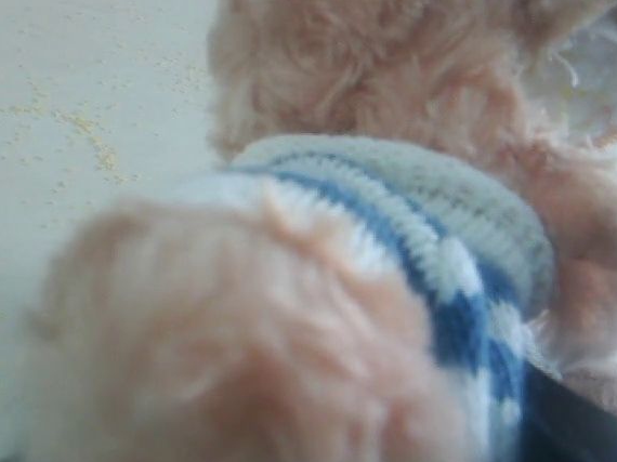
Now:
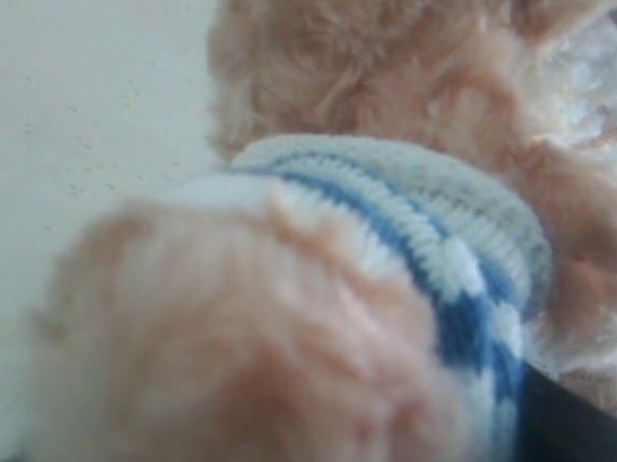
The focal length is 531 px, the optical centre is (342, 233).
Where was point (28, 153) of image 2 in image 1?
out of view
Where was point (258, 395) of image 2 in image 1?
moved
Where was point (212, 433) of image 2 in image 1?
moved
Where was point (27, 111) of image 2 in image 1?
out of view
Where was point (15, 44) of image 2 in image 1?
out of view
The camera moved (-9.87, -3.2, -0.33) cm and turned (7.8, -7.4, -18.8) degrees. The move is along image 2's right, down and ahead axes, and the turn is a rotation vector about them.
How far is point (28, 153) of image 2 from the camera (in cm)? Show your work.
In image 1: out of view, so can't triangulate
Depth by eye ≈ 24.0 cm
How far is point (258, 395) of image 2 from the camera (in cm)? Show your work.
In image 1: it moved, so can't triangulate
Depth by eye ≈ 5.9 cm
